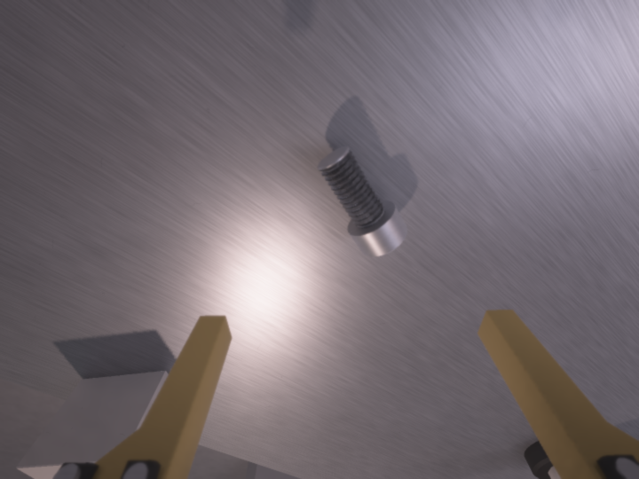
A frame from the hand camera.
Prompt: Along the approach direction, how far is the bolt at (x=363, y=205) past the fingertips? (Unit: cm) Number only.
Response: 6.9

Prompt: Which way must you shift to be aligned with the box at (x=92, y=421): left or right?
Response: left

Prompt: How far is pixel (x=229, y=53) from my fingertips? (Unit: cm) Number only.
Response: 13.7

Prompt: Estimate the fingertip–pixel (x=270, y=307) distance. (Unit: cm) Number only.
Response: 13.6

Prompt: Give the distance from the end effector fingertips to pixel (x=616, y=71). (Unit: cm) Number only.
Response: 18.0

